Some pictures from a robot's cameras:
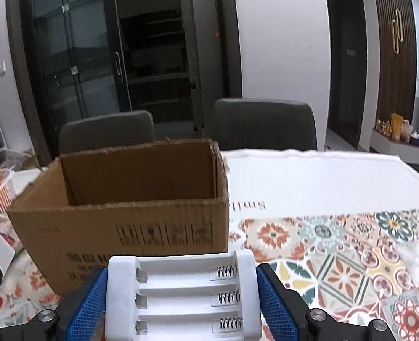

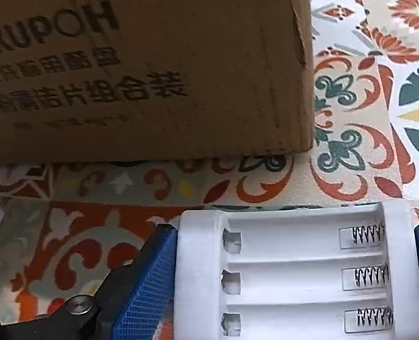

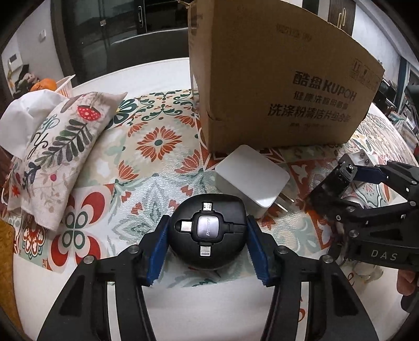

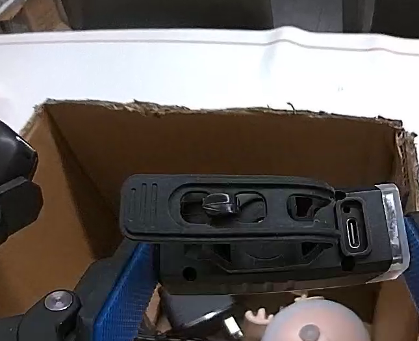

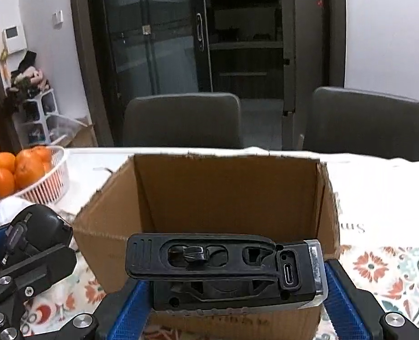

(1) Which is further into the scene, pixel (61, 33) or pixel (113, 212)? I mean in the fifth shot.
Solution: That would be pixel (61, 33).
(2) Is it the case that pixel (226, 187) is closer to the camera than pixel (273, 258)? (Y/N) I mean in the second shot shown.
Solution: N
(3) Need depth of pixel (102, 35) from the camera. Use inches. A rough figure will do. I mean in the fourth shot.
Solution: It's 25 inches away.
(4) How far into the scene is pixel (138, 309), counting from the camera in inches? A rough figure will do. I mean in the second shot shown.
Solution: The camera is 3 inches from pixel (138, 309).
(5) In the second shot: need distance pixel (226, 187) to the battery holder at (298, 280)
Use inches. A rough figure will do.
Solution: 3 inches
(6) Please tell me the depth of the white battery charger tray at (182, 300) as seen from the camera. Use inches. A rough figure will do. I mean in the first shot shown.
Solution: About 4 inches.
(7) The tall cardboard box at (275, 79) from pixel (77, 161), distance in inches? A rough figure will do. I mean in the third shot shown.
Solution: approx 8 inches
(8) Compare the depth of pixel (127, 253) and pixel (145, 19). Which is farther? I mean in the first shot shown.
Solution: Pixel (145, 19).
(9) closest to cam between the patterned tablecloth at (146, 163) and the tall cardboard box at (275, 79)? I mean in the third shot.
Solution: Should be the tall cardboard box.
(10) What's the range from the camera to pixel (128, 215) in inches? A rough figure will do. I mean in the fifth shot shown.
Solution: That's 13 inches.
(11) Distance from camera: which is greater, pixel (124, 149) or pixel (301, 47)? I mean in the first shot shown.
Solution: Farther: pixel (301, 47)
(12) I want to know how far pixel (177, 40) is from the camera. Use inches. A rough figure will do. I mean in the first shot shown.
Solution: I'd estimate 116 inches.
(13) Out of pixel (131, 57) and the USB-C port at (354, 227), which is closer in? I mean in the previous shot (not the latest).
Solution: That would be the USB-C port at (354, 227).
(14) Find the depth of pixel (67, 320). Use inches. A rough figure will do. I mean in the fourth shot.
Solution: Depth: 3 inches.
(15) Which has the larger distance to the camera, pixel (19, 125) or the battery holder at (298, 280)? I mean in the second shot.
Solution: The more distant is pixel (19, 125).
